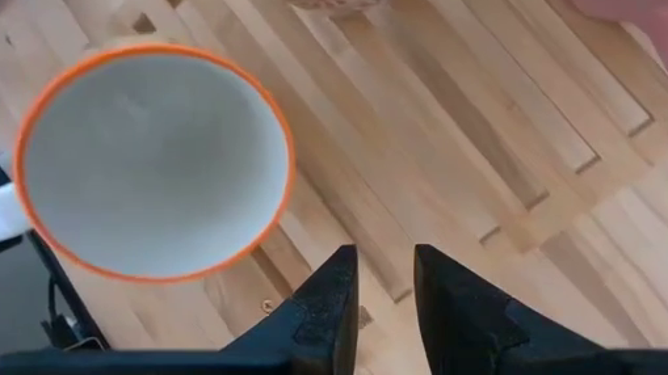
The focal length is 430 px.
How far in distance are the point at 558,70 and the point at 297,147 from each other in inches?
5.34

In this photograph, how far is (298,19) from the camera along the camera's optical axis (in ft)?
0.758

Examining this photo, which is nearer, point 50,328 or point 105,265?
point 105,265

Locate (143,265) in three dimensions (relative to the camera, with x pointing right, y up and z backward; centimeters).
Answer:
(-6.5, -2.7, -14.7)

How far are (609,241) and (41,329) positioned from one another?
1.954 feet

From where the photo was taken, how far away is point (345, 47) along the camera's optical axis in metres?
0.224

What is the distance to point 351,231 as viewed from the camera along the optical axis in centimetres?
22.9

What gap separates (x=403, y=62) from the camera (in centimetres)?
21.6

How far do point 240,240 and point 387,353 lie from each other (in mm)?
121

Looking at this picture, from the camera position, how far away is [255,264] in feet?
0.806

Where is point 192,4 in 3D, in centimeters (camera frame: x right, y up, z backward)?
(-8.2, 10.6, -24.8)

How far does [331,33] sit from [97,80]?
0.433ft

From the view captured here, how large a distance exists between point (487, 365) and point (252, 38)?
0.219m

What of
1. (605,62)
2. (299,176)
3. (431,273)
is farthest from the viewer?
(299,176)

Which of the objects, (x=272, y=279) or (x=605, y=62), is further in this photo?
(x=272, y=279)

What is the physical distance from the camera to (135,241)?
0.485 ft

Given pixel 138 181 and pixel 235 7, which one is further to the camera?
pixel 235 7

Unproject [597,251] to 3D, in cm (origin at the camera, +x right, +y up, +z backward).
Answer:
(21.3, -5.1, -33.5)

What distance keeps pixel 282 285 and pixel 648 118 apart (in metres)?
0.199

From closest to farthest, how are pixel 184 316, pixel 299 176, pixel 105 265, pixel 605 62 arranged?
pixel 105 265 → pixel 605 62 → pixel 299 176 → pixel 184 316

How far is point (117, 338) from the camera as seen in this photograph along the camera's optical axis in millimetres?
485

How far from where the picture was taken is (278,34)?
0.235 meters

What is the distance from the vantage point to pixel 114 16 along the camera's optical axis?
25.9 cm
